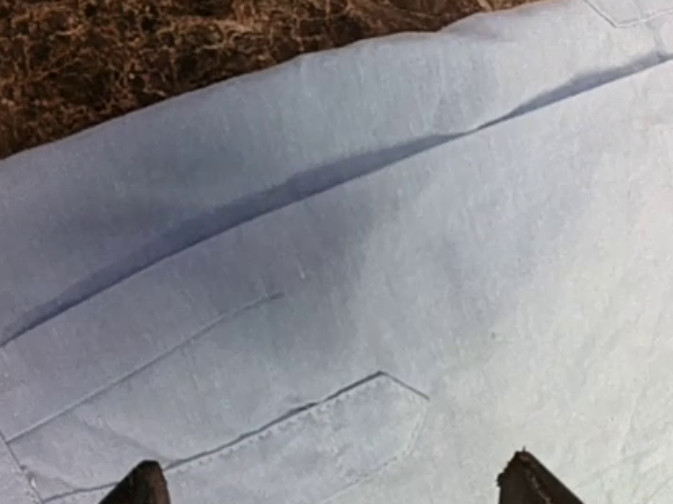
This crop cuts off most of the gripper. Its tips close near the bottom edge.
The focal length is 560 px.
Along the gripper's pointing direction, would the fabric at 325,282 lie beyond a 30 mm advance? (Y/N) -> Y
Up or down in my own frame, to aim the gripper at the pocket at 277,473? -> down
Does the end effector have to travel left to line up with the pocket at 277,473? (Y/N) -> Y
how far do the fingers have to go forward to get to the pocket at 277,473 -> 3.3 cm
